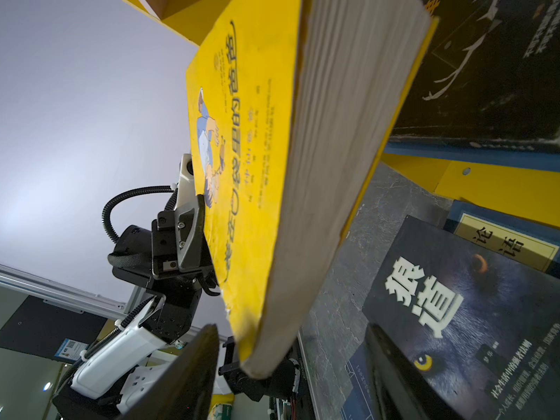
Question: Estimate the camera's range to the surface at 457,220.
(A) 15.1 cm
(B) 27.2 cm
(C) 49.0 cm
Answer: B

Question: Estimate the camera's range to the surface at 63,180.
(A) 63.5 cm
(B) 101.5 cm
Answer: A

Question: The surface at 476,396 from the surface at 63,180, distance?
(A) 898.5 cm
(B) 191.2 cm
(C) 88.2 cm
(D) 414.4 cm
Answer: C

Question: Distance from the surface at 151,136 to the surface at 534,295?
(A) 135.8 cm
(B) 74.2 cm
(C) 40.6 cm
(D) 22.2 cm
Answer: B

